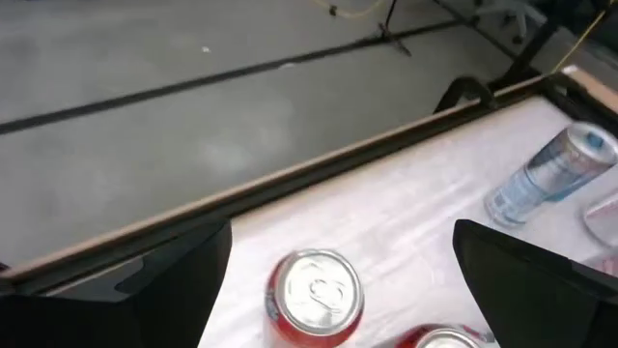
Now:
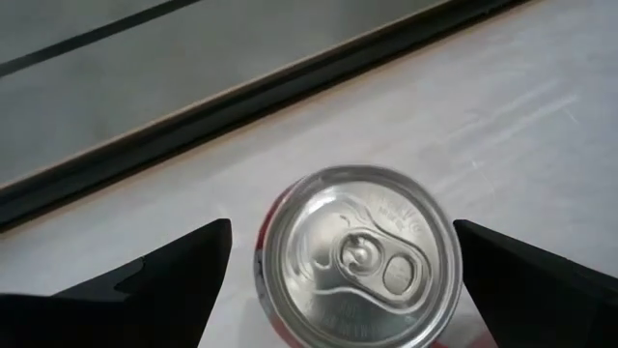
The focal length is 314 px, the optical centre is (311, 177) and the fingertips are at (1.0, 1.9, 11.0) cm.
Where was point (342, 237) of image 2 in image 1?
[311, 280]
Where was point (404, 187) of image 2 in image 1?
[340, 260]
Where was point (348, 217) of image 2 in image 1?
[314, 271]
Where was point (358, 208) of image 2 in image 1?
[318, 268]
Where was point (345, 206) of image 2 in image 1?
[312, 267]
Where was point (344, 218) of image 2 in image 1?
[312, 272]
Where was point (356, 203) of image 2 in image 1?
[318, 266]
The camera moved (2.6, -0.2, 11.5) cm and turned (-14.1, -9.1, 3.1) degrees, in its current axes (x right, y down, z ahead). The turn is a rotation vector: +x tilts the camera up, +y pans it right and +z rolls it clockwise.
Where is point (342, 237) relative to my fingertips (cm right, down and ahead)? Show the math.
Same point in image 1: (311, 280)
Lens distortion: small
With the camera's turn undone = (311, 280) rotated by (14.1, 9.1, -3.1) degrees = (364, 199)
Disparity in y = 199 - 237 = -38 px
Pixels from centre = 199 - 177 = 22 px
Depth = (focal length * move down - pixels from centre * move ahead) / disparity = (314 * (-0.2) - 22 * 11.5) / (-38) = (-62.8 - 253) / (-38) = -315.8 / (-38) = 8.3 cm
Right of the camera = (x - centre x) * depth / focal length = (342 - 311) * 8.3 / 314 = 0.8 cm
Down from the camera = (y - centre y) * depth / focal length = (237 - 177) * 8.3 / 314 = 1.6 cm
Offset = (right, down, depth) - fingertips = (0.8, 1.6, 8.3) - (1.0, 1.9, 11.0) = (-0.2, -0.3, -2.7) cm
If I closed now, would that point be between the fingertips? maybe
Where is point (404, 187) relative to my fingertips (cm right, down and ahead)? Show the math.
Same point in image 1: (340, 260)
Lens distortion: small, but the parallax is too slight for a reliable depth
Depth by eye ≈ 9.2 cm
Right of the camera = (x - centre x) * depth / focal length = (404 - 311) * 9.2 / 314 = 2.7 cm
Down from the camera = (y - centre y) * depth / focal length = (187 - 177) * 9.2 / 314 = 0.3 cm
Offset = (right, down, depth) - fingertips = (2.7, 0.3, 9.2) - (1.0, 1.9, 11.0) = (1.7, -1.6, -1.8) cm
If I closed now, would that point be between the fingertips? no
